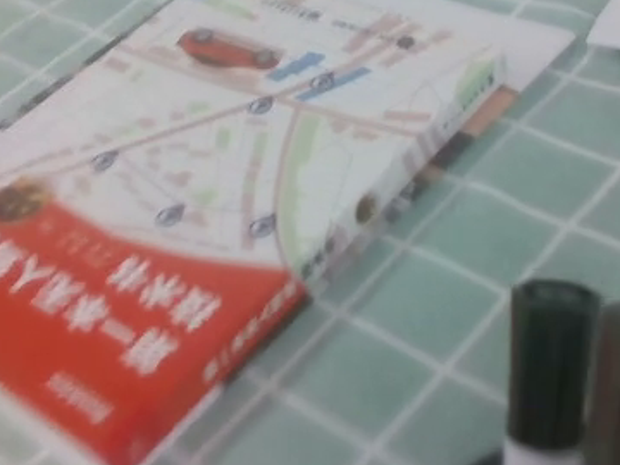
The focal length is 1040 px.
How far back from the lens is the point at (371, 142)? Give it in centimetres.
39.7 centimetres
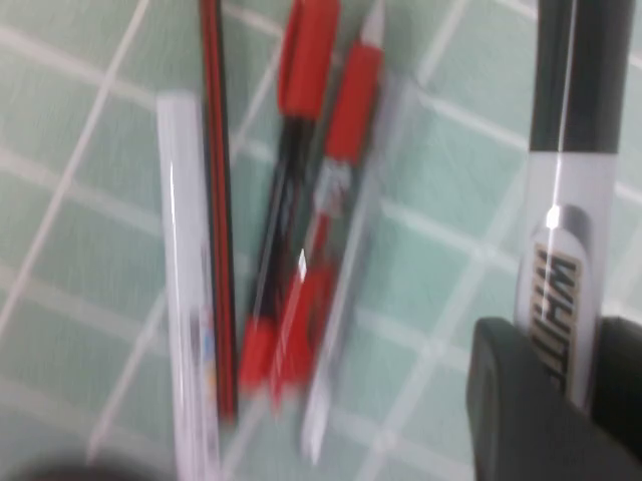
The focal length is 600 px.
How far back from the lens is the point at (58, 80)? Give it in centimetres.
19.9 centimetres
